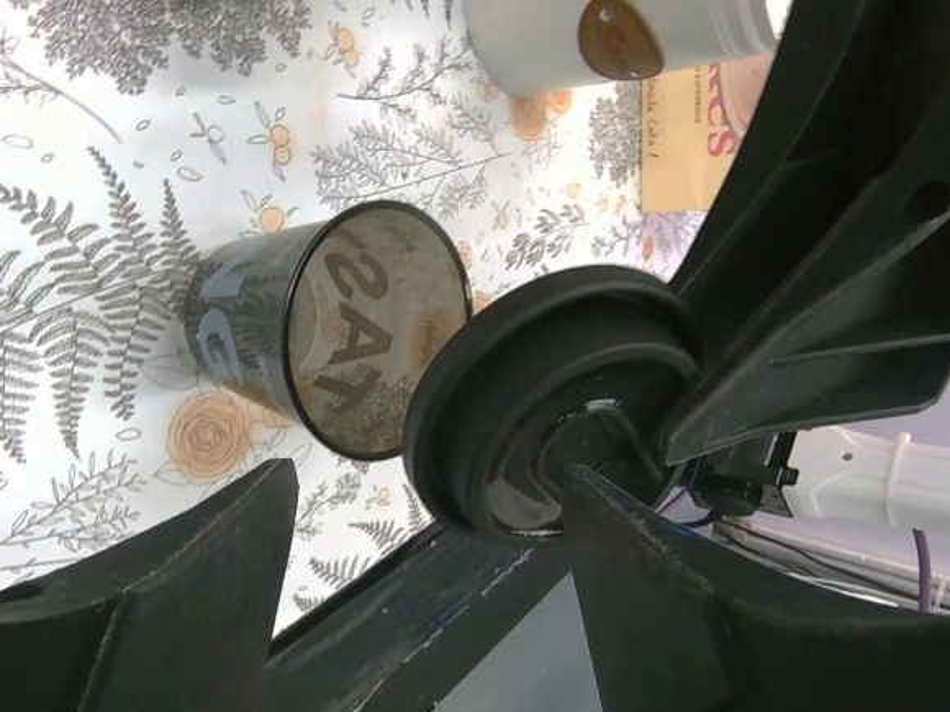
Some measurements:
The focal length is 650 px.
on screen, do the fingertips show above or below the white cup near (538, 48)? In the shot, the fingertips are below the white cup near (538, 48).
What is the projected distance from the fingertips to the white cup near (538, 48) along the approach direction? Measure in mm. Close to 287 millimeters.
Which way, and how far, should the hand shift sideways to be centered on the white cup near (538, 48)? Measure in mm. Looks like 57 millimeters right.
